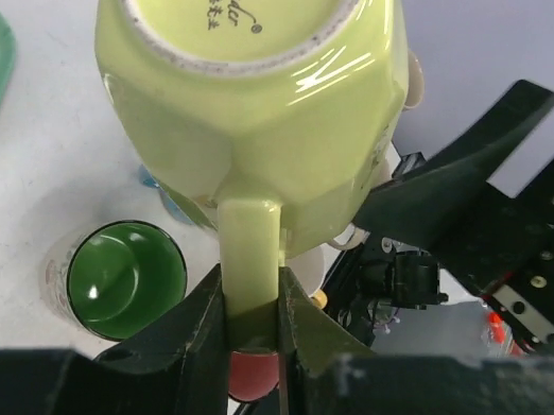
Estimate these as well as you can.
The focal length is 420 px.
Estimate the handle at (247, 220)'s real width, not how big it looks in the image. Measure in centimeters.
1.4 centimeters
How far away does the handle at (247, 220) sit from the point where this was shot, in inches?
3.9 inches
